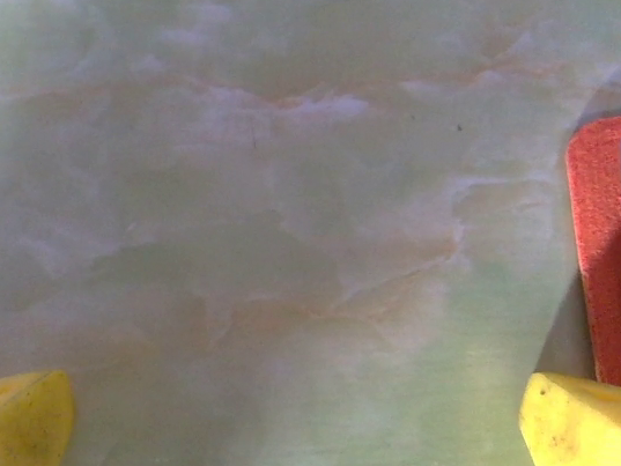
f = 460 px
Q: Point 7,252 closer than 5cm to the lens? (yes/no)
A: no
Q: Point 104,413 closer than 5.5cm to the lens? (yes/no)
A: no
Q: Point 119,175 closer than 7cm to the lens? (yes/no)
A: no
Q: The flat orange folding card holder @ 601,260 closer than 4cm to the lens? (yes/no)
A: no
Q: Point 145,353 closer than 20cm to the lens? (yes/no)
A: yes
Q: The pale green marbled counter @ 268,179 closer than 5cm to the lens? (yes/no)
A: no
